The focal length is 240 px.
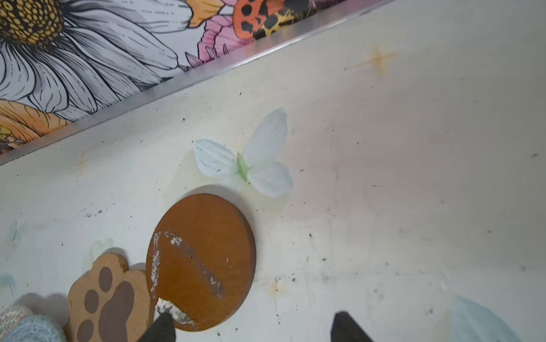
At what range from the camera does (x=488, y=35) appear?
198 millimetres

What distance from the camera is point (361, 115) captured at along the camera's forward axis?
0.208 meters

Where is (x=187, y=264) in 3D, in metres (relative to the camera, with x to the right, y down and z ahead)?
(-0.077, 0.078, 0.202)

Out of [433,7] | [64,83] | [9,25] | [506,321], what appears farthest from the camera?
[64,83]

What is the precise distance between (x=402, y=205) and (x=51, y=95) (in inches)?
18.09

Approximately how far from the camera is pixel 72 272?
0.258 meters

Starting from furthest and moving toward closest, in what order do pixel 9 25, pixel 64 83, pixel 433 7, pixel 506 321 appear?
pixel 64 83
pixel 9 25
pixel 433 7
pixel 506 321

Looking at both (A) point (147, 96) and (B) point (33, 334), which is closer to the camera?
(B) point (33, 334)

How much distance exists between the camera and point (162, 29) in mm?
272

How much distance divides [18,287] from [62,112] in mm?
247

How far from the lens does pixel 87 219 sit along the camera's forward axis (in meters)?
0.276

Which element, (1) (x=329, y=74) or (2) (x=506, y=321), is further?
(1) (x=329, y=74)

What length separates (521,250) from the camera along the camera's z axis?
0.149 meters

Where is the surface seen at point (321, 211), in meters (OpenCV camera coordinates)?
(0.037, 0.031, 0.192)

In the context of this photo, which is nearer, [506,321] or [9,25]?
[506,321]

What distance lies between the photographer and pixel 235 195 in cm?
22.3

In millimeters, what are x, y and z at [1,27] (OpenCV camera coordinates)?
(-288, -143, 241)

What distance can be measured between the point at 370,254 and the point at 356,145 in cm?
7.9

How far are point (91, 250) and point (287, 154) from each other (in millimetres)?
250

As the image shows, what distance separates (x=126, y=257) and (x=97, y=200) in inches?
3.60

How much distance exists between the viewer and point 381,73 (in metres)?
0.215

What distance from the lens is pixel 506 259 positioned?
0.488 ft

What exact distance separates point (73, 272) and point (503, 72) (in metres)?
0.438
